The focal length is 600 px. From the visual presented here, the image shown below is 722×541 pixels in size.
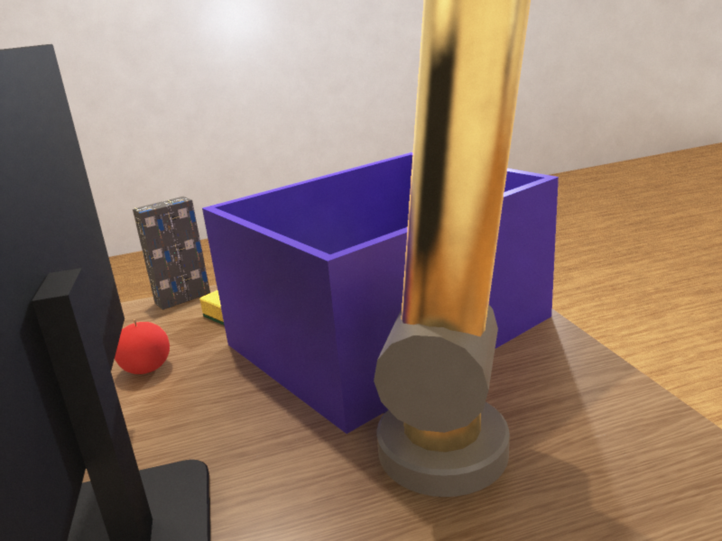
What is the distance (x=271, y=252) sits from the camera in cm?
71.9

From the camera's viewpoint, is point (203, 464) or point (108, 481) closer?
point (108, 481)

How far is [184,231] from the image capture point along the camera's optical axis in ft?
3.448

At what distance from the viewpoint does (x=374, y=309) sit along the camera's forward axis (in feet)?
2.247

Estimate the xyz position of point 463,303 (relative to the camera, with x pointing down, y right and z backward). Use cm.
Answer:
(3.0, 9.3, -54.9)

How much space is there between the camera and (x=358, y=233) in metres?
1.022

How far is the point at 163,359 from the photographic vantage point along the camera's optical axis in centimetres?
86.2

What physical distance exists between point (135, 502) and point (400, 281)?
35.2 centimetres

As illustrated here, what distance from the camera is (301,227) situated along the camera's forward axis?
3.101 ft

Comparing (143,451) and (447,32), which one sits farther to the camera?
(143,451)

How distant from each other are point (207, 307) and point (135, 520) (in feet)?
1.664

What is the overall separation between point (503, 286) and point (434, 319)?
0.302 meters

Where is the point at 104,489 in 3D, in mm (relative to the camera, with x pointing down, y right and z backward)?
(184, -216, -508)

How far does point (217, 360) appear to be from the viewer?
35.05 inches

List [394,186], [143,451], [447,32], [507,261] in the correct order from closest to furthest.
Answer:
[447,32] → [143,451] → [507,261] → [394,186]

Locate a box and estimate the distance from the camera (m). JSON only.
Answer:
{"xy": [171, 252], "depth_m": 1.047}

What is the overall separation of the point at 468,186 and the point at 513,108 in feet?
0.238

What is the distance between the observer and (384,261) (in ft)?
2.214
